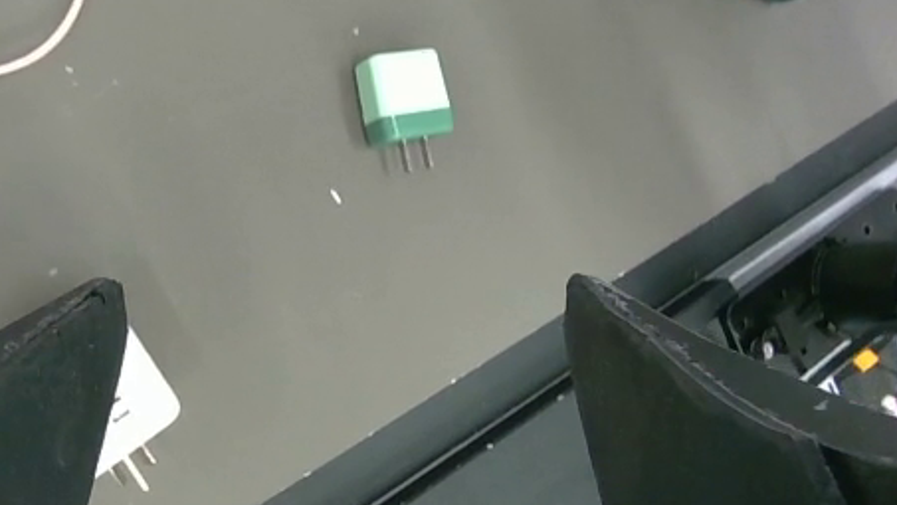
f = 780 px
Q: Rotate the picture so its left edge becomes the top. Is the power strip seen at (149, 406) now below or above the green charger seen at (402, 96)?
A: Above
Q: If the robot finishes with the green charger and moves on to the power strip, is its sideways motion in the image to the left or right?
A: Left
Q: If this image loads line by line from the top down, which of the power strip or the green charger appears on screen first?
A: The green charger
